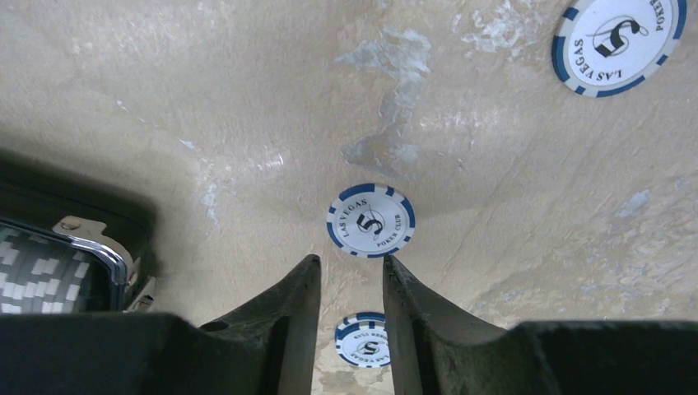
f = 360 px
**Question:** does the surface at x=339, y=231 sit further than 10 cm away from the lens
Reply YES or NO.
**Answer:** YES

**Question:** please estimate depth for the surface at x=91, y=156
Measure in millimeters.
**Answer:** 150 mm

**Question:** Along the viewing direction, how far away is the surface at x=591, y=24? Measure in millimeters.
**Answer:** 116 mm

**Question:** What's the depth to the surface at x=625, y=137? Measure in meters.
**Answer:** 0.139 m

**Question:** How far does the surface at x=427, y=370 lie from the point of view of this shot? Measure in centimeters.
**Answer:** 7.1 cm

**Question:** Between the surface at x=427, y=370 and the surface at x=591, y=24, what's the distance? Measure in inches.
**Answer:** 4.7 in

